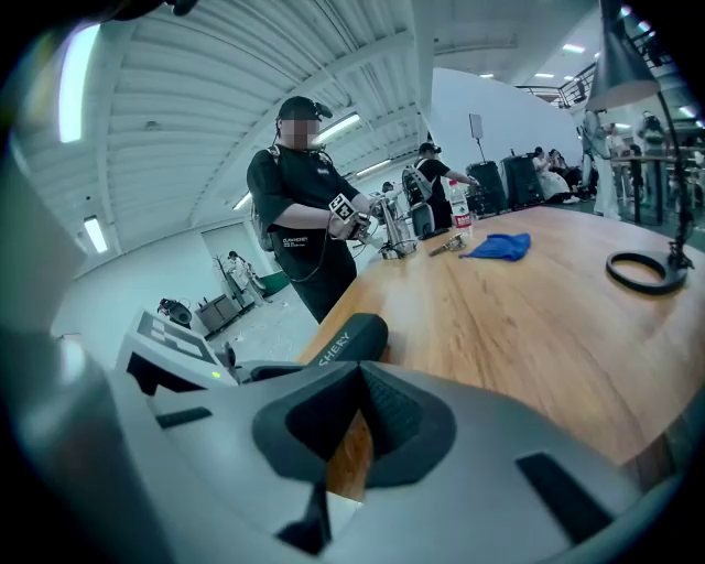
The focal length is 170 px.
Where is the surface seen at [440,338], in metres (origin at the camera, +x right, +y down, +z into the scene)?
(0.119, 0.082, 0.212)

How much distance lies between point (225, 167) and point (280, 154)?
8.679 ft

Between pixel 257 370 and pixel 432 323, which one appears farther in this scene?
pixel 432 323

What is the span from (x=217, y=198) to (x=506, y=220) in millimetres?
4679

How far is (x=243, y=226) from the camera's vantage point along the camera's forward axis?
439.4 cm

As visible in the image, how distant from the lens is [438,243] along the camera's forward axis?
2.069 ft

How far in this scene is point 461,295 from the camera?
27.9cm

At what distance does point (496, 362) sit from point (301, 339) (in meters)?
2.107

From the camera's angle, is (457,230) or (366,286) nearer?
(366,286)

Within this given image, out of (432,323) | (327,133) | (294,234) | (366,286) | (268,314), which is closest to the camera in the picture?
(432,323)

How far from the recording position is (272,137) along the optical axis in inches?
81.53

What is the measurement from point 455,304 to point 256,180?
830 mm

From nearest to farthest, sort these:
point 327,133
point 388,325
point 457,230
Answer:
1. point 388,325
2. point 457,230
3. point 327,133

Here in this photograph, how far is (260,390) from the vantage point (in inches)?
2.36

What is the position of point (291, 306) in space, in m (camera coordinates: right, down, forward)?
(-1.281, 0.524, 3.191)

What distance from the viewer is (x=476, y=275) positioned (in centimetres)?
31.3

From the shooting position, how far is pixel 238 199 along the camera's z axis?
11.258ft

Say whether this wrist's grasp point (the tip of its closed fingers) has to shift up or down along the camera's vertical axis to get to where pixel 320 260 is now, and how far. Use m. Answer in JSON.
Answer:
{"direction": "up", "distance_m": 0.149}

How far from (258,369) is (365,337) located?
13.0 centimetres

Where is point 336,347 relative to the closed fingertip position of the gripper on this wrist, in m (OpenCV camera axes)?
(-0.014, 0.023, 0.074)

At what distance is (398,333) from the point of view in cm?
25.9

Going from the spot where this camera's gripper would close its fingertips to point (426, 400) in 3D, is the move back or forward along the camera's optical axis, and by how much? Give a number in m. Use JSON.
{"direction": "back", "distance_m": 0.050}

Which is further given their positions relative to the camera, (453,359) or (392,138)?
(392,138)

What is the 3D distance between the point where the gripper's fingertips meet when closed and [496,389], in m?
0.154

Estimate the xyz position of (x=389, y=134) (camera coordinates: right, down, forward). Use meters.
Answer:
(0.875, -3.746, 3.419)

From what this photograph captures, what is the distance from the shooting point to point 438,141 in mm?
2257

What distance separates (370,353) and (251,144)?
9.924 ft
